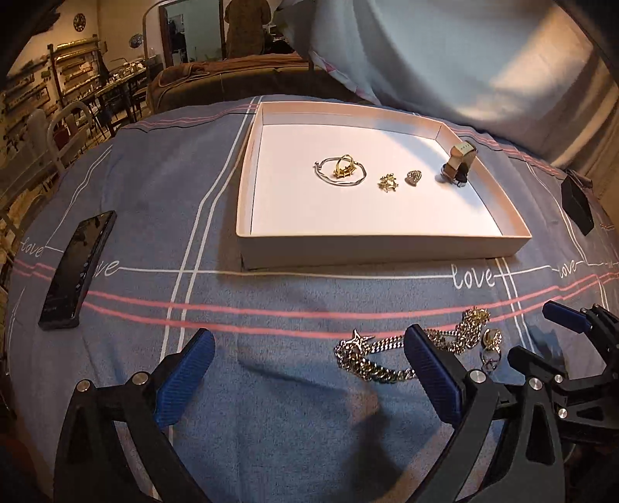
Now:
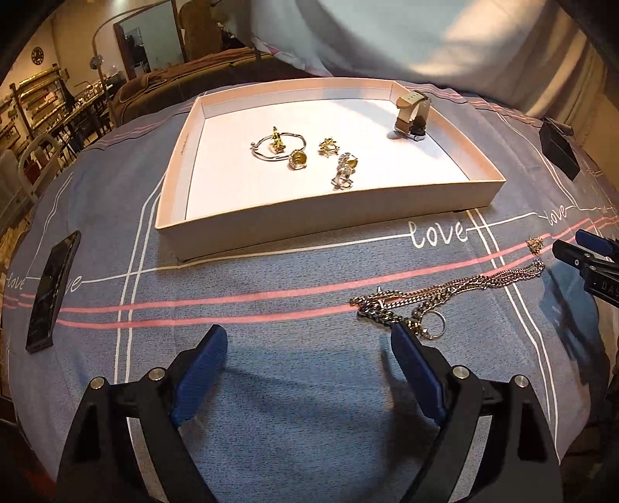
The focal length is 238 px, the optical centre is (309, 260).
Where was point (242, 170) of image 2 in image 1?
[308, 188]
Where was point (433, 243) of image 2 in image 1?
[469, 285]
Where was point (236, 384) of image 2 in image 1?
[302, 394]
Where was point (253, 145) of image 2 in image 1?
[317, 165]
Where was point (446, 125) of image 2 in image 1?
[487, 176]
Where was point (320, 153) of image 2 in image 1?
[380, 186]
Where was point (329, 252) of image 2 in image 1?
[388, 283]
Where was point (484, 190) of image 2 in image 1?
[513, 243]
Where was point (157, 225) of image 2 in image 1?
[238, 232]
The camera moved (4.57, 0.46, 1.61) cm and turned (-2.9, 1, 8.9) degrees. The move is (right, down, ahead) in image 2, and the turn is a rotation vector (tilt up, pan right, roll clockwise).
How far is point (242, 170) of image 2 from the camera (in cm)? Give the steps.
In image 1: (308, 188)
Lens distortion: too large to triangulate
Depth by eye: about 20.6 cm
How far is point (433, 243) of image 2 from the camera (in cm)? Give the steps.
In image 1: (469, 285)
Lens distortion: too large to triangulate
Depth by eye: about 16.6 cm
